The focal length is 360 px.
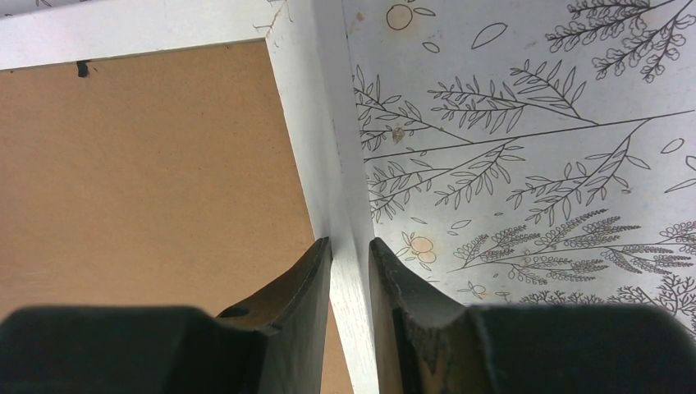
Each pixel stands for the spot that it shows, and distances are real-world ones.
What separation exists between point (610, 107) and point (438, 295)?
8.6cm

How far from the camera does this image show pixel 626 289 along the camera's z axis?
14.8 cm

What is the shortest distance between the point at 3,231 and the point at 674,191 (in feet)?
1.201

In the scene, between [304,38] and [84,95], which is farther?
[84,95]

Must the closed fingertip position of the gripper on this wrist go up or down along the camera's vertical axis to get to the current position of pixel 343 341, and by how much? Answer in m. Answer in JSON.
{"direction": "down", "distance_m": 0.058}

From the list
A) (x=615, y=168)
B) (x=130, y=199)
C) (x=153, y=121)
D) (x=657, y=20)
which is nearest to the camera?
(x=657, y=20)

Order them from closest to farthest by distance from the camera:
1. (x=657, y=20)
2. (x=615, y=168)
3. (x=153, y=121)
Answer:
(x=657, y=20)
(x=615, y=168)
(x=153, y=121)

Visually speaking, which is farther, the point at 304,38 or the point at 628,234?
the point at 628,234

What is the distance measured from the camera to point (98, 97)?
0.150 meters

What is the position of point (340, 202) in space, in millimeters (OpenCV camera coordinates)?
(-4, 0, 140)

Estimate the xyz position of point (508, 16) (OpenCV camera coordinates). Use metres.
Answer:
(0.048, -0.057, 0.108)

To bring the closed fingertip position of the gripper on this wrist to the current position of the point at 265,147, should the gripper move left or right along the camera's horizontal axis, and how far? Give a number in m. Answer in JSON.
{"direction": "left", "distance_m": 0.033}

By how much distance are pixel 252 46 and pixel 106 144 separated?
9.6 cm

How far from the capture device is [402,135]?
140mm

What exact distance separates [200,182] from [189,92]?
0.042 meters

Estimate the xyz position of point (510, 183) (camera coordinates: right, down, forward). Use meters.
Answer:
(0.062, -0.007, 0.137)

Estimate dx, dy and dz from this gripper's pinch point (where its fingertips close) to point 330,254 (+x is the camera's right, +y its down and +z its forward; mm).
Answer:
(-8, 3, -4)

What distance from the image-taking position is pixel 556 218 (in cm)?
14.0

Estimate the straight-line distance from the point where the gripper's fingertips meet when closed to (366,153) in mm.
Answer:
39

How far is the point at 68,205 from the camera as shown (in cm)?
20.0

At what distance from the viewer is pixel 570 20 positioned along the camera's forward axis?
0.341 feet

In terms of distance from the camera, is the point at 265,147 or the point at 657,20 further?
the point at 265,147

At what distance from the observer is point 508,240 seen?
15.2cm

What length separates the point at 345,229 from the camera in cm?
14.8

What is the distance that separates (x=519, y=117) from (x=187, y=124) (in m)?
0.128

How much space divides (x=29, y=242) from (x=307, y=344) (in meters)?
0.260

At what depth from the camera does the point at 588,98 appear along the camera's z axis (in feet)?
0.373
